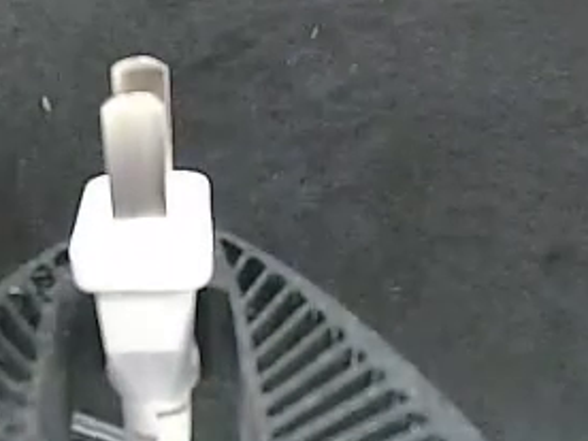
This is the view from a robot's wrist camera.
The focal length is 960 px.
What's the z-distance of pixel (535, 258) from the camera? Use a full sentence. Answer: Relative to the camera, pixel (535, 258) sits at a depth of 191 millimeters.
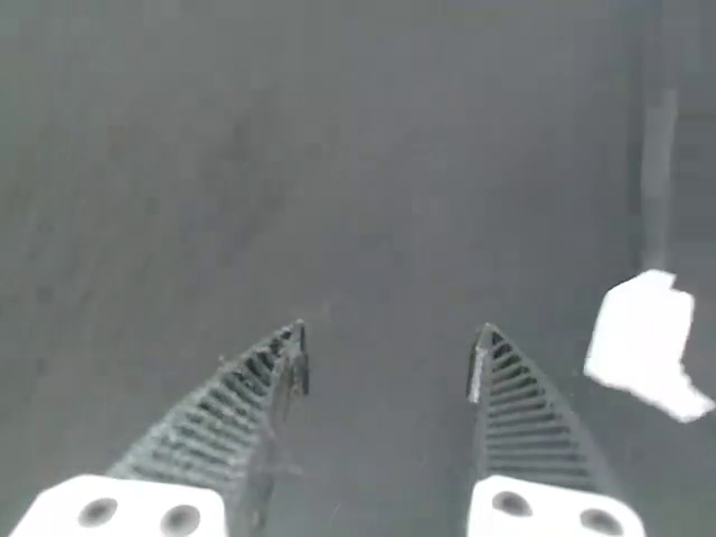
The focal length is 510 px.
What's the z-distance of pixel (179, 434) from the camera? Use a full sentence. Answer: Relative to the camera, pixel (179, 434) sits at a depth of 90 millimeters.
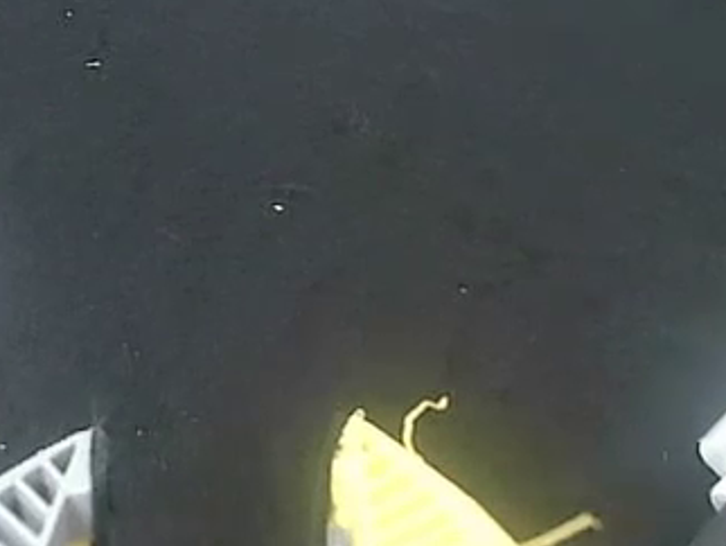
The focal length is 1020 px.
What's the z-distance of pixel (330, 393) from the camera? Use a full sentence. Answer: Relative to the camera, pixel (330, 393) sits at a depth of 213 millimeters.
